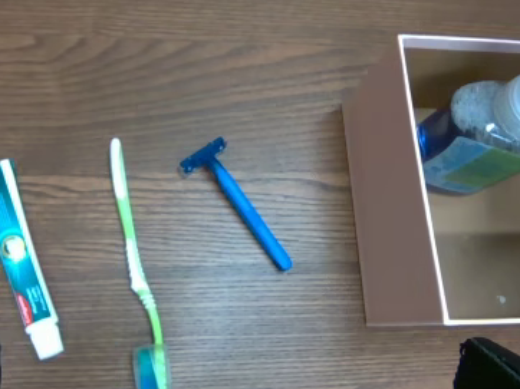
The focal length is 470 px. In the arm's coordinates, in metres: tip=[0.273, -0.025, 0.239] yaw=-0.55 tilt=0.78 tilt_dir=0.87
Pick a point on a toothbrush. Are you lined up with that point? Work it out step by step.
Toothbrush: pixel (151, 361)
Spot straight below the gripper: (175, 341)
Error right in the image ≈ -0.015 m
Error up in the image ≈ -0.013 m
Image right, in the arm's axes = (cos(yaw), sin(yaw)) = (cos(-0.55), sin(-0.55)) = (0.853, -0.523)
Image up, in the arm's axes = (-sin(yaw), cos(yaw)) = (0.523, 0.853)
Move = error right × image right + error up × image up = -0.015 × (0.853, -0.523) + (-0.013) × (0.523, 0.853) = (-0.020, -0.003) m
New position = tip + move = (0.273, -0.025) + (-0.020, -0.003) = (0.253, -0.028) m
Distance to move = √((-0.020)² + (-0.003)²) = 0.02022 m
Lined up (within 0.02 m)? 0.02022 ≥ 0.02, so no
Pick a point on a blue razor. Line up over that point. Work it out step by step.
Blue razor: pixel (203, 158)
Spot straight below the gripper: (175, 341)
Error right in the image ≈ 0.015 m
Error up in the image ≈ 0.135 m
Image right, in the arm's axes = (cos(yaw), sin(yaw)) = (cos(-0.55), sin(-0.55)) = (0.853, -0.523)
Image up, in the arm's axes = (-sin(yaw), cos(yaw)) = (0.523, 0.853)
Move = error right × image right + error up × image up = 0.015 × (0.853, -0.523) + 0.135 × (0.523, 0.853) = (0.083, 0.107) m
New position = tip + move = (0.273, -0.025) + (0.083, 0.107) = (0.356, 0.082) m
Distance to move = √(0.083² + 0.107²) = 0.135 m
Lined up before moving (within 0.02 m)? 0.135 ≥ 0.02, so no
